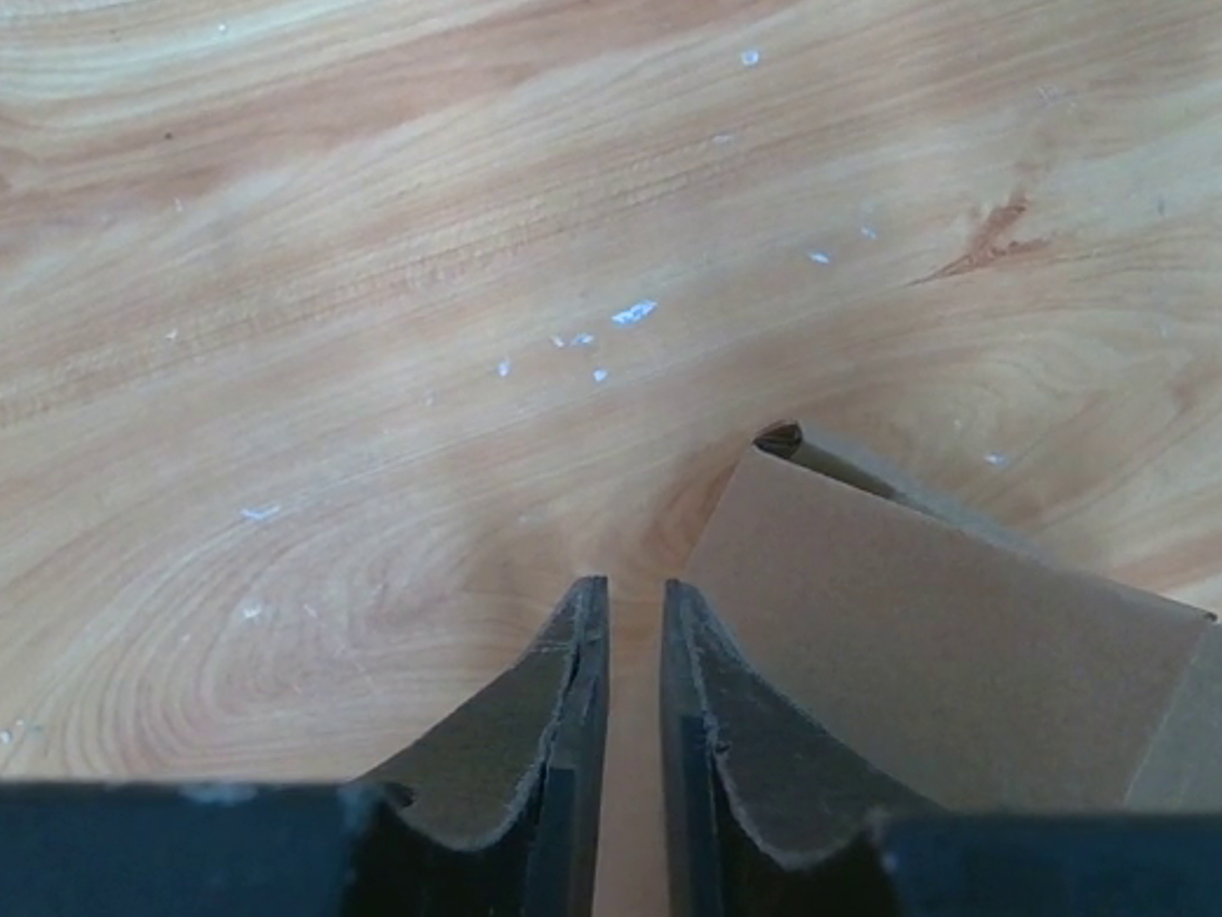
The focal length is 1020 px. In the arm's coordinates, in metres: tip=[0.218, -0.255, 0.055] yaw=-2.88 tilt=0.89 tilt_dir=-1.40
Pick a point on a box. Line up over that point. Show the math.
Box: at (1028, 685)
Spot straight below the gripper: (604, 571)
Gap right in the picture ≈ 0.041 m
Gap up in the picture ≈ -0.005 m
Picture right, in the arm's axes = (cos(yaw), sin(yaw)) = (cos(-2.88), sin(-2.88)) = (-0.966, -0.259)
Picture up, in the arm's axes = (-sin(yaw), cos(yaw)) = (0.259, -0.966)
Move = gap right × picture right + gap up × picture up = 0.041 × (-0.966, -0.259) + (-0.005) × (0.259, -0.966) = (-0.041, -0.006) m
New position = tip + move = (0.218, -0.255) + (-0.041, -0.006) = (0.177, -0.261) m
Distance to move = √((-0.041)² + (-0.006)²) = 0.041 m
Lined up before moving (within 0.02 m)? 0.041 ≥ 0.02, so no
